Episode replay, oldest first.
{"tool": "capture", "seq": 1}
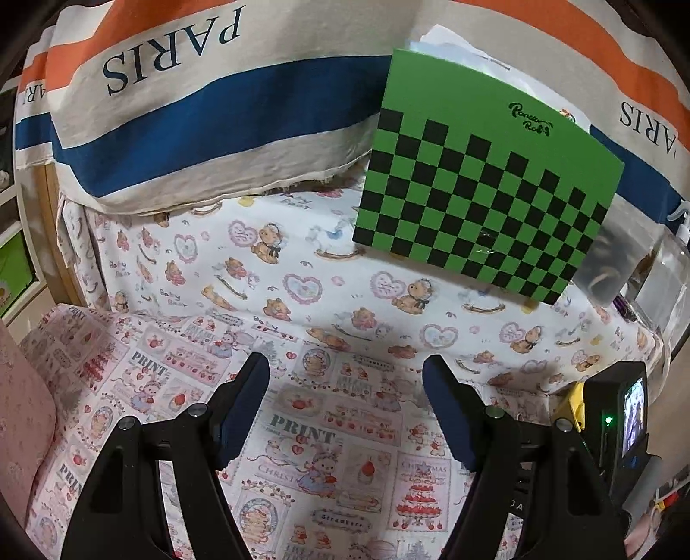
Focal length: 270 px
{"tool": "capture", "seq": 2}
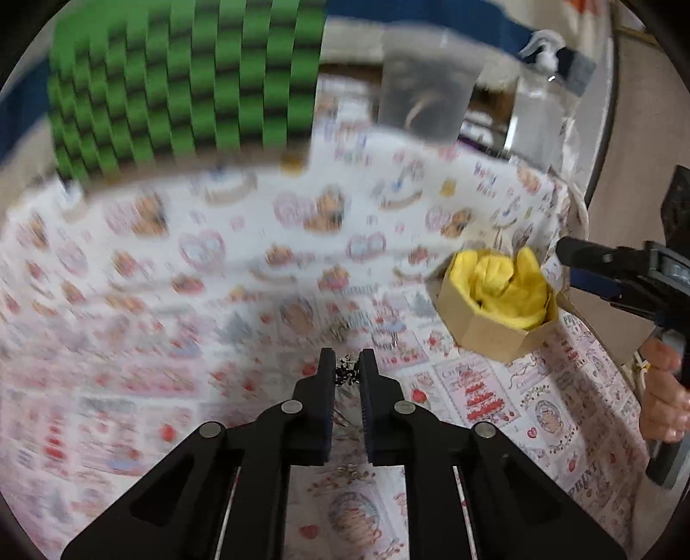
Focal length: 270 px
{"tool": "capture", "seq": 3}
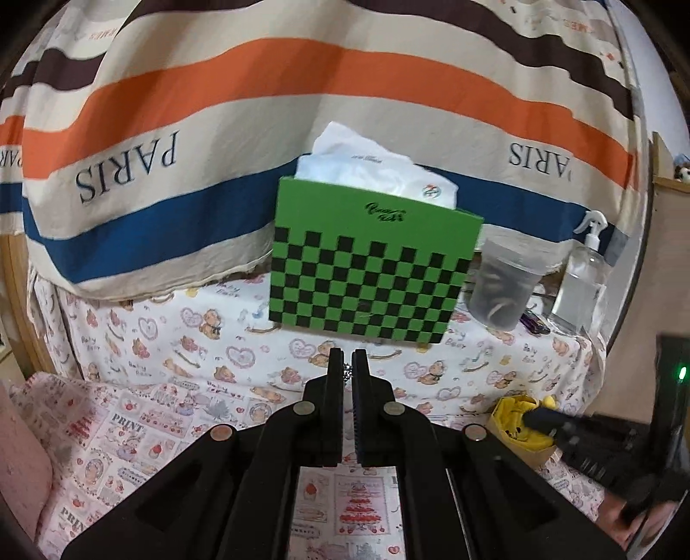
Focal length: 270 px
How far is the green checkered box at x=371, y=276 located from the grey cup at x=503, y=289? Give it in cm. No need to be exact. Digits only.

19

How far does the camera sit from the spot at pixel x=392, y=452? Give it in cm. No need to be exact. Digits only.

7

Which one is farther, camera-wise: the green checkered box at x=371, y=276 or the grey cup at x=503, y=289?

grey cup

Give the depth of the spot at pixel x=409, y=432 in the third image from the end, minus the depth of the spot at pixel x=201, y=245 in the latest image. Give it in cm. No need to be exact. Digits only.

-3

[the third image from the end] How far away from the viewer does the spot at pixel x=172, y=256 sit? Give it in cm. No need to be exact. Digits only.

25

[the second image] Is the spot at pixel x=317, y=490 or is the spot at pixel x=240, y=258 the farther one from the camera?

spot at pixel x=240, y=258

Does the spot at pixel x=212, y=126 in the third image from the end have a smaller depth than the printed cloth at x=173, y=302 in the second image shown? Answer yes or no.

yes

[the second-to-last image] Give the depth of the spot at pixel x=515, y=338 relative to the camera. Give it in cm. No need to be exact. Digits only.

18

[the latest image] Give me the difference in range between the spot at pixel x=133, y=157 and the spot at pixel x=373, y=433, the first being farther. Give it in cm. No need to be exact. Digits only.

10

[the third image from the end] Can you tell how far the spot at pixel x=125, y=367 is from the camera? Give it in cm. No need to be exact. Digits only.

20

